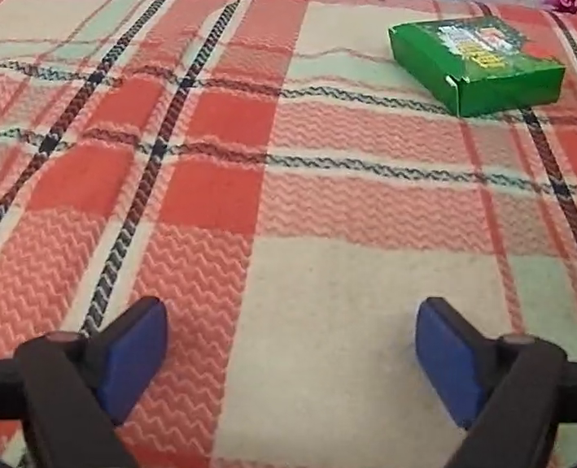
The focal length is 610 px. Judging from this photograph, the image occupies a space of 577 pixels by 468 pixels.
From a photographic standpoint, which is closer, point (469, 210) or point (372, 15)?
point (469, 210)

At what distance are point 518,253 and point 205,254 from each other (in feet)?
0.314

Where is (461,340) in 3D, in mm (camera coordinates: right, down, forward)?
(34, 21, 116)

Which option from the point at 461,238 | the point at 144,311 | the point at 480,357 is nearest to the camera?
the point at 480,357

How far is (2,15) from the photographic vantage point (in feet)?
1.036

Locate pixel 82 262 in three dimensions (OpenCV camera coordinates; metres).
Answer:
(-0.061, 0.009, 0.173)

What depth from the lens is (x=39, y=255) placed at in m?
0.172

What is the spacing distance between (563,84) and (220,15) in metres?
0.179

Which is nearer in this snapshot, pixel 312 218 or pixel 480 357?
pixel 480 357

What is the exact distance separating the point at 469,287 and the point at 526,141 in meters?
0.091

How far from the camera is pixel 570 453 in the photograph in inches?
4.97

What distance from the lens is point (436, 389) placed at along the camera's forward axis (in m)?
0.143

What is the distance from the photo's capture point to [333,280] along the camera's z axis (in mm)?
171

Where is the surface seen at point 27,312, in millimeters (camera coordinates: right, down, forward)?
(-71, 23, 155)

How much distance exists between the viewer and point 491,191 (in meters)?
0.203

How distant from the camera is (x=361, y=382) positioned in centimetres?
14.5

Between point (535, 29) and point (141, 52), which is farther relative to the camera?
point (535, 29)

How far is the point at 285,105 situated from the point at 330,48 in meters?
0.061

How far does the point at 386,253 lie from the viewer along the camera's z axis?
0.180m

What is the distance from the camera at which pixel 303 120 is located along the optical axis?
0.232 m

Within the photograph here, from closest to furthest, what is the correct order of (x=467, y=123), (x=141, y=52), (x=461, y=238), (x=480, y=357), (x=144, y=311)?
1. (x=480, y=357)
2. (x=144, y=311)
3. (x=461, y=238)
4. (x=467, y=123)
5. (x=141, y=52)

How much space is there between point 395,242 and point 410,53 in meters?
0.113

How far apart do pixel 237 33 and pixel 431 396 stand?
211mm
